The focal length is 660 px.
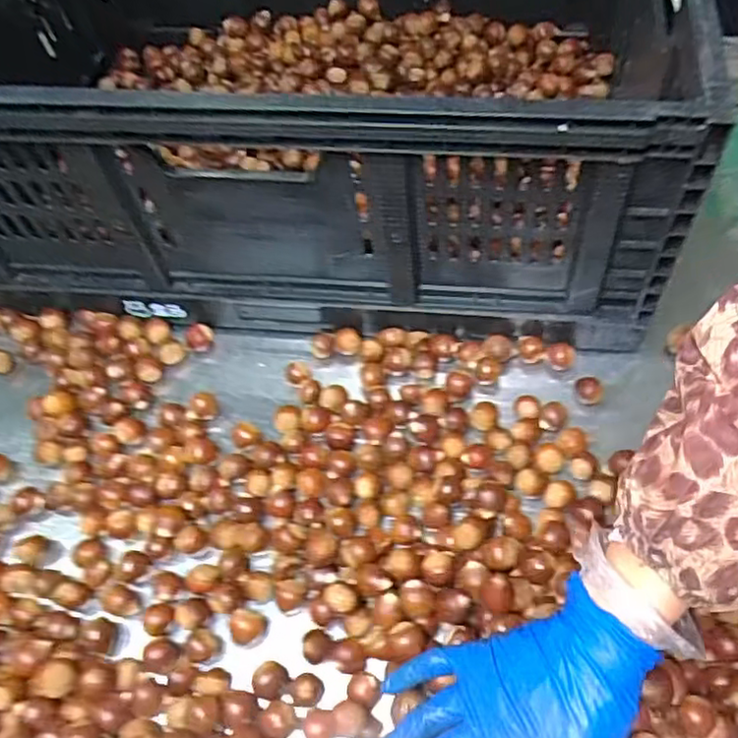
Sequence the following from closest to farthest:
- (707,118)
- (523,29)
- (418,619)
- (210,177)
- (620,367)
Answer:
(707,118) < (418,619) < (210,177) < (620,367) < (523,29)

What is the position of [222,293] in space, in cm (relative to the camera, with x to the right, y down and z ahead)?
(-11.7, -6.0, 55.4)

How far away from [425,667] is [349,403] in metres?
0.205

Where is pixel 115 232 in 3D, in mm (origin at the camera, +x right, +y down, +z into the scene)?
(-190, -102, 522)

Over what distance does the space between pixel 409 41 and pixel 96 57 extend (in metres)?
0.333

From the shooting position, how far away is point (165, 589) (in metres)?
0.457

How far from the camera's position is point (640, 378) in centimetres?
52.8

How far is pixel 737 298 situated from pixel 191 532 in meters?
0.383

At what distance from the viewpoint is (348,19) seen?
0.690m

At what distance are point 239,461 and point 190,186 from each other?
7.80 inches

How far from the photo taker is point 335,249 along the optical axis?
1.654ft

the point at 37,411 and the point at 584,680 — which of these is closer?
the point at 584,680

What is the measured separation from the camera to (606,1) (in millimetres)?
683

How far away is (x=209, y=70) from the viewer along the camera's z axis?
729 mm

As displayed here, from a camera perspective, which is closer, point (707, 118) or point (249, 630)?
point (707, 118)

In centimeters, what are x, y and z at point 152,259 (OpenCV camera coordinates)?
(-16.8, -8.4, 53.5)

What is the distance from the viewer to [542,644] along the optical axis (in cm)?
34.7

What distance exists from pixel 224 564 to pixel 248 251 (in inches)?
9.23

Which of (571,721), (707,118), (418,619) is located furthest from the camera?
(418,619)

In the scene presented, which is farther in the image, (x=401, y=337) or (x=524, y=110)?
(x=401, y=337)

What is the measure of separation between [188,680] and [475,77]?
1.900ft

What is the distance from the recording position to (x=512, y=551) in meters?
0.417

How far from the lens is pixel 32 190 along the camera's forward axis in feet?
1.632
